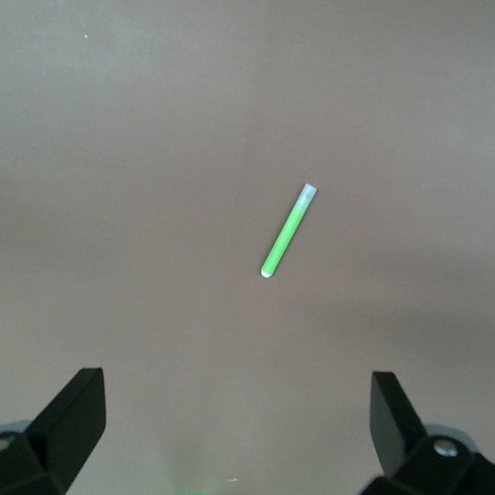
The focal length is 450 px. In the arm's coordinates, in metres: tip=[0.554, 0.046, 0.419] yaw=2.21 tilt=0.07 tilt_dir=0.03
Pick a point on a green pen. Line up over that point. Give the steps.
Green pen: pixel (287, 232)
Where the gripper would land: (273, 206)
Offset right in the image ~ 0.018 m
Offset up in the image ~ -0.033 m
Image right, in the arm's axes = (cos(yaw), sin(yaw)) = (cos(2.21), sin(2.21)) = (-0.597, 0.803)
Image up, in the arm's axes = (-sin(yaw), cos(yaw)) = (-0.803, -0.597)
Move = offset right * image right + offset up * image up = 0.018 * (-0.597, 0.803) + (-0.033) * (-0.803, -0.597) = (0.016, 0.034) m
Target = tip + move = (0.554, 0.046) + (0.016, 0.034) = (0.570, 0.080) m
Distance to move = sqrt(0.016**2 + 0.034**2) = 0.038 m
Lined up already (within 0.02 m)? 0.038 >= 0.02, so no
